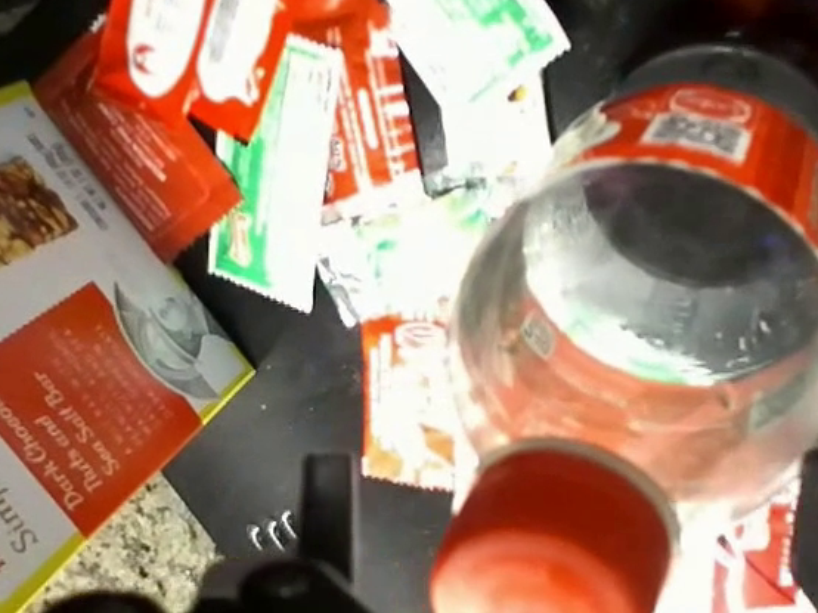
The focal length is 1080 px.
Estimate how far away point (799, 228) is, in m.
0.180
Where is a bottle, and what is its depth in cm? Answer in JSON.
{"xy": [650, 316], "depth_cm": 16.9}
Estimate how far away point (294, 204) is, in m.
0.373
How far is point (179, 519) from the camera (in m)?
0.584
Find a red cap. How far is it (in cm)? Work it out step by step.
Location: (558, 541)
Edges: (447, 533), (654, 603)
Size in pixels = √((654 − 447)² + (603 − 533)²) = 219 px
True size ≈ 2.8 cm
Distance = focal length × true size ÷ size in pixels = 1080 × 2.8 ÷ 219 = 13.8 cm
